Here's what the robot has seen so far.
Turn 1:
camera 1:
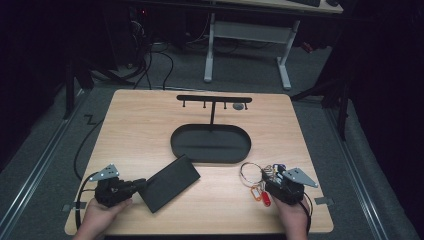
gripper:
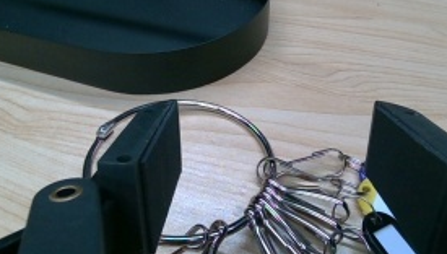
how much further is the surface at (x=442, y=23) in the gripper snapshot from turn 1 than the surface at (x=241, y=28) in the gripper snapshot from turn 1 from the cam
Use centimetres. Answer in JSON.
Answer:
{"answer_cm": 5}
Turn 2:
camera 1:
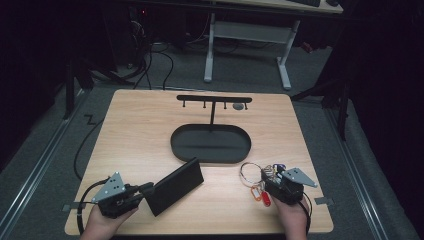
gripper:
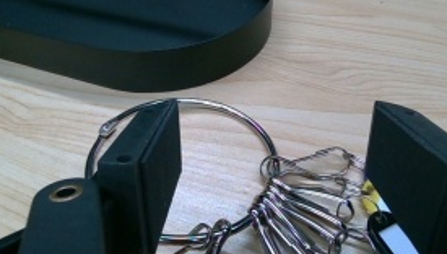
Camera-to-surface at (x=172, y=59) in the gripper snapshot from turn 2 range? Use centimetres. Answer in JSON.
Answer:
{"answer_cm": 19}
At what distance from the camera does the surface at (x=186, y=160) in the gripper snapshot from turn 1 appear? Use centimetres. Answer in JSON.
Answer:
{"answer_cm": 18}
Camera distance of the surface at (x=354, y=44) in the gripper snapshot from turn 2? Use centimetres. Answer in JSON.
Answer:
{"answer_cm": 23}
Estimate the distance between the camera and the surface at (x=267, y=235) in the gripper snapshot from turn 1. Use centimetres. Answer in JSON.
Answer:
{"answer_cm": 14}
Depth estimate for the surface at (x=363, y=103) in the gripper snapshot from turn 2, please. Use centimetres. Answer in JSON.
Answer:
{"answer_cm": 20}
